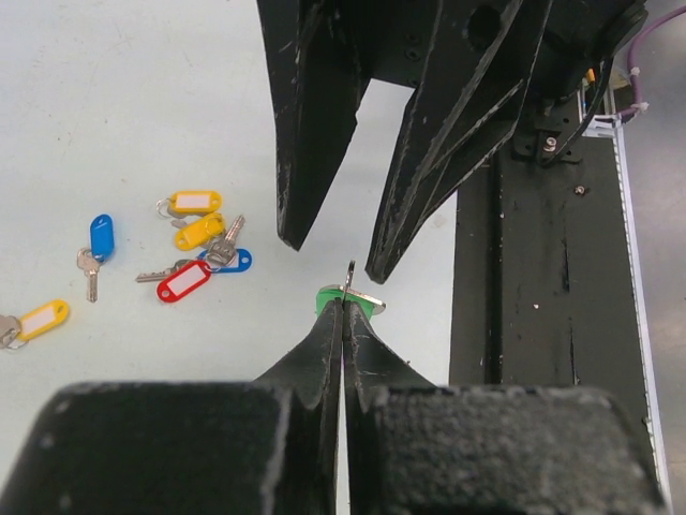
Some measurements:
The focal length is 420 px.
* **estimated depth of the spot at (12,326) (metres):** 0.35
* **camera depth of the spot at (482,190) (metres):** 0.42
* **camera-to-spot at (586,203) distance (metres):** 0.40
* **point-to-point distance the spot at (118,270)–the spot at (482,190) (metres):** 0.35
